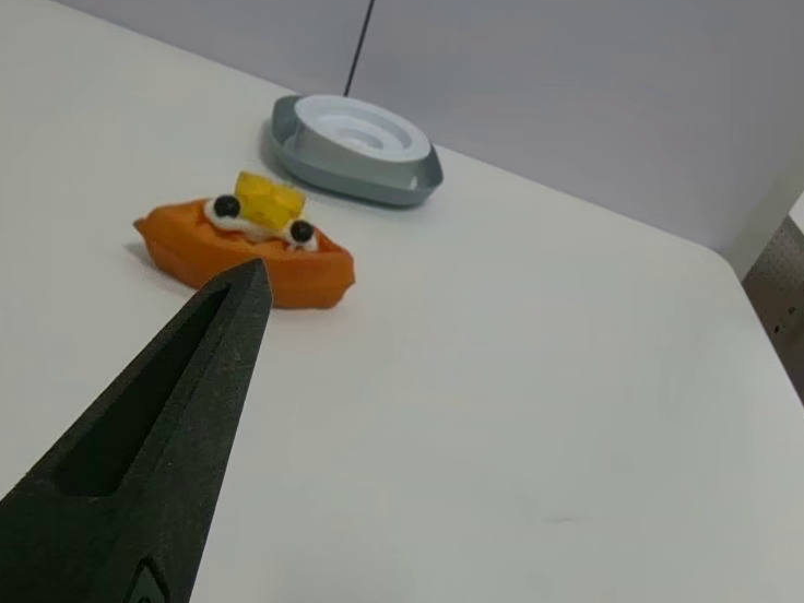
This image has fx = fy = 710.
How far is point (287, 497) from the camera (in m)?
0.29
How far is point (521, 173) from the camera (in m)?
0.68
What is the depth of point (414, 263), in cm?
47.9
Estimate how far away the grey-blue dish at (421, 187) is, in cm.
53.1
